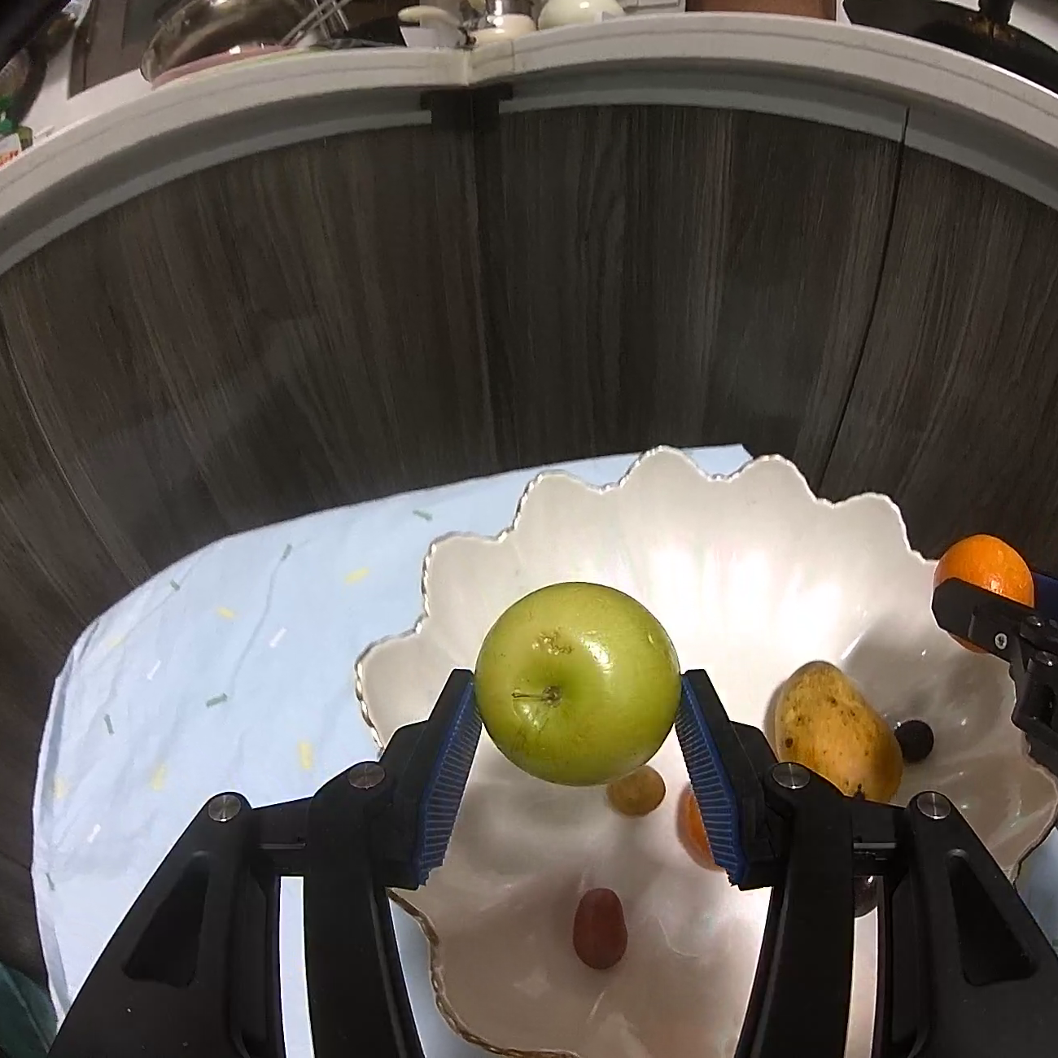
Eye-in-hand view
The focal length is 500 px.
Moving the small dark fruit near (914, 739) over to the green apple requires a horizontal shift in the frame to the left.
The side of the image the pale blue cloth near (202, 644) must move toward to reach the small dark fruit near (914, 739) is the right.
If the reddish grape were picked up and set down at the small dark fruit near (914, 739), it would have traveled across the image to the right.
Along the image's vertical axis, the small dark fruit near (914, 739) is displaced from the reddish grape in this direction: up.
Sliding the scalloped white bowl near (755, 522) over to the small dark fruit near (914, 739) would move it in the image in this vertical direction: down.
Which way the green apple moves to reach the yellow mango, left or right in the image: right.
Left/right direction to push the scalloped white bowl near (755, 522) to the small dark fruit near (914, 739): right.
toward the green apple, the camera-relative depth direction for the small dark fruit near (914, 739): closer
